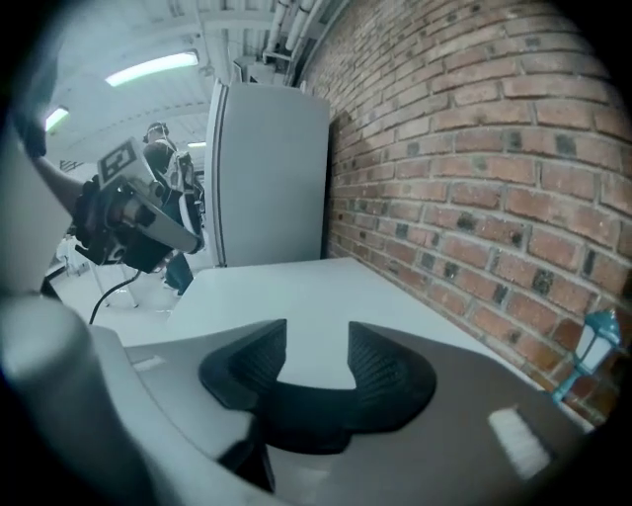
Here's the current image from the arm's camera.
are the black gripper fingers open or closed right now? They're open, with a clear gap between them.
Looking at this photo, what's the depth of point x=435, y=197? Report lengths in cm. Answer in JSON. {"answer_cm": 30.1}
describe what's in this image A wrist-camera view of a black gripper over a mostly bare white tabletop, with a brick wall and a small teal lantern-like object on the right, a tall pale cabinet or fridge behind, and another robot arm on the left.
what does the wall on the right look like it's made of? It looks like reddish-brown brick with pale mortar.
